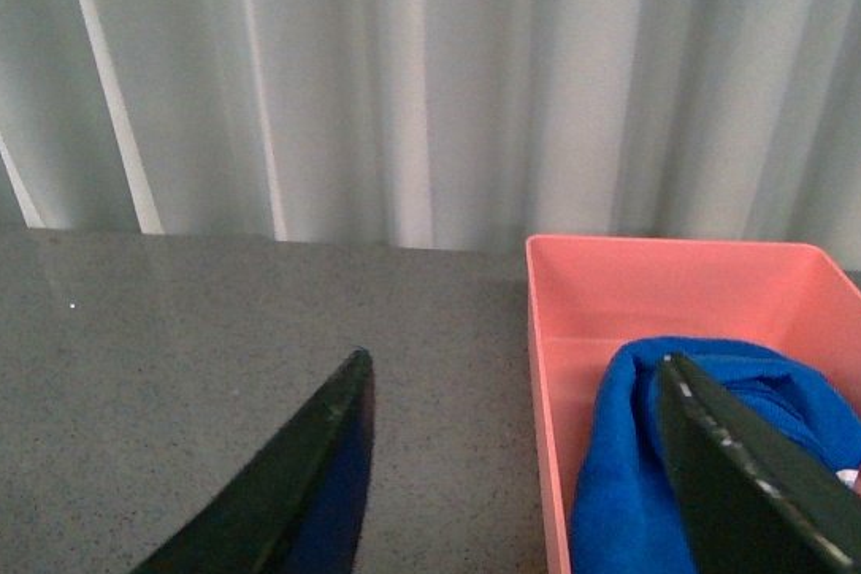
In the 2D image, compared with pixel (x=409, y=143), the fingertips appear lower.
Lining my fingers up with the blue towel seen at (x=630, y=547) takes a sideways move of 8.4 cm to the right.
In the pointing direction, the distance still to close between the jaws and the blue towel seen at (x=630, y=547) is 12.3 cm.
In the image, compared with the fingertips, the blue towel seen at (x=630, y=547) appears lower.
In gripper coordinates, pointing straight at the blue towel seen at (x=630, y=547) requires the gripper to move down.
